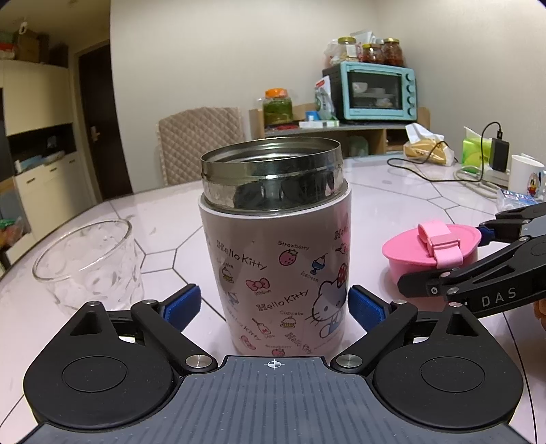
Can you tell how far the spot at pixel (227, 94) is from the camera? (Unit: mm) The depth is 1162 mm.
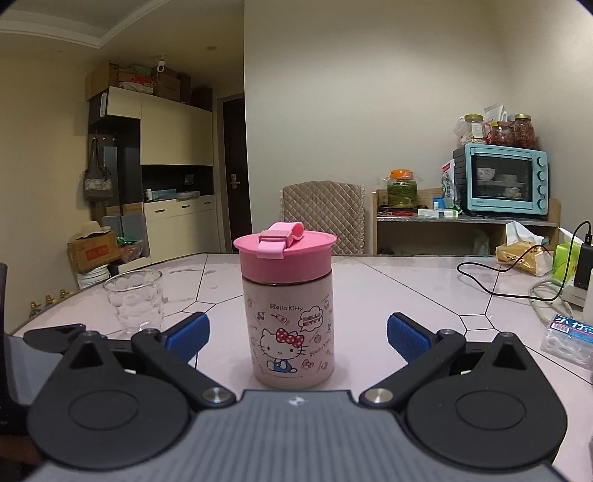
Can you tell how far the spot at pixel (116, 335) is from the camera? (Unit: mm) The depth is 328 mm.
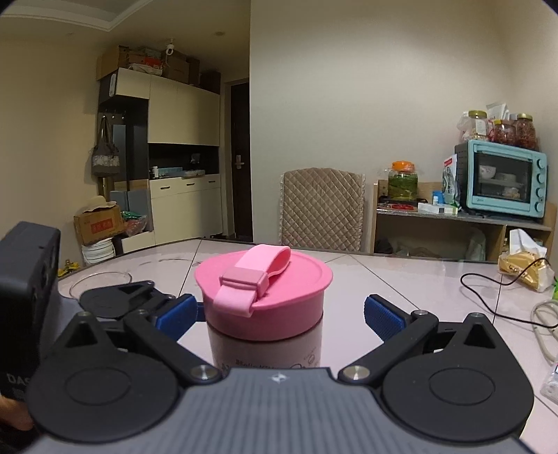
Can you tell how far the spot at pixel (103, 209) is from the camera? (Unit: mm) The depth is 1770 mm.
